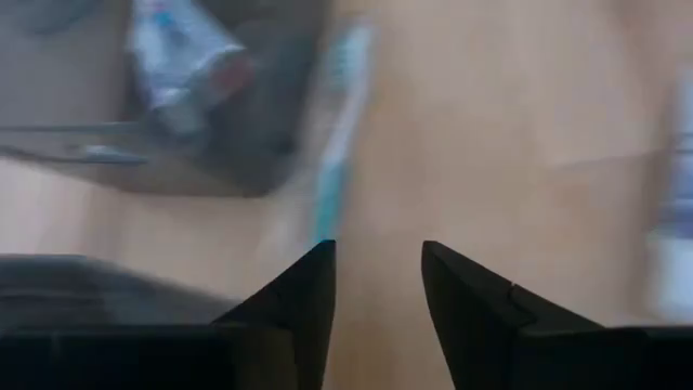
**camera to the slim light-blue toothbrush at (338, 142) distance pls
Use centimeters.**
~16.5 cm

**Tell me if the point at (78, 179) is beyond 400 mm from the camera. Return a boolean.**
False

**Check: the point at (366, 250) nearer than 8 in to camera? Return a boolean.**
True

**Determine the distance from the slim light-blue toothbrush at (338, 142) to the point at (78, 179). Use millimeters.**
~154 mm

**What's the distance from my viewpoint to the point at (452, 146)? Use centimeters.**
~15.3 cm

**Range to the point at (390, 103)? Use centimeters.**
~16.7 cm

